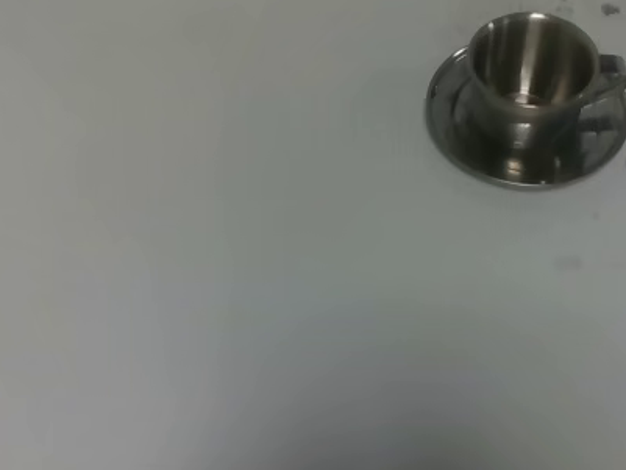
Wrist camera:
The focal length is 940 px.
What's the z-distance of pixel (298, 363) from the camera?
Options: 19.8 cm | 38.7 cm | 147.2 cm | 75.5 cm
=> 38.7 cm
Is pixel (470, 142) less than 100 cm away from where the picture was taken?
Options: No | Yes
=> Yes
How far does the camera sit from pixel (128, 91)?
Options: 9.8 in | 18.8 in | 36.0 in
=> 18.8 in
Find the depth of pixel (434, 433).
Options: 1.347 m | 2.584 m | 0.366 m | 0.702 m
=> 0.366 m
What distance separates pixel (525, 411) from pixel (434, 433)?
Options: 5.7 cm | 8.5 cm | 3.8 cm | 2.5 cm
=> 3.8 cm
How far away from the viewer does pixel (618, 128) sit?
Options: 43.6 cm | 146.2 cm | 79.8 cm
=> 43.6 cm
